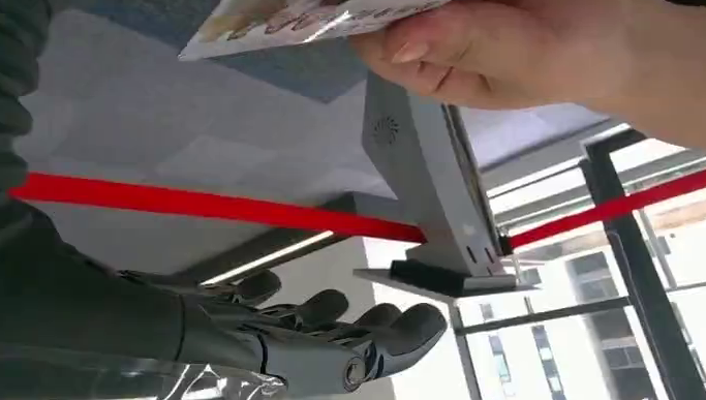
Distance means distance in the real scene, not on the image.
The direct distance between the spot at pixel (570, 332) and the spot at pixel (269, 98) works out to 2.4 m.
The 3D distance between the spot at pixel (569, 264) and the spot at pixel (426, 268) comes to 2.3 m.
Measured point to point, the spot at pixel (167, 126) and the spot at pixel (265, 57) are 0.6 m apart.
Checking the spot at pixel (269, 98) against the spot at pixel (265, 57), the one with less depth is the spot at pixel (265, 57).
For the spot at pixel (167, 126) versus the spot at pixel (570, 332), closer to the camera is the spot at pixel (167, 126).
The z-distance from the camera to the spot at pixel (286, 118) is 2.1 m.
Seen from the camera, the spot at pixel (426, 268) lies at a depth of 1.1 m.
Relative to the camera, the spot at pixel (569, 264) sits at a depth of 3.1 m.
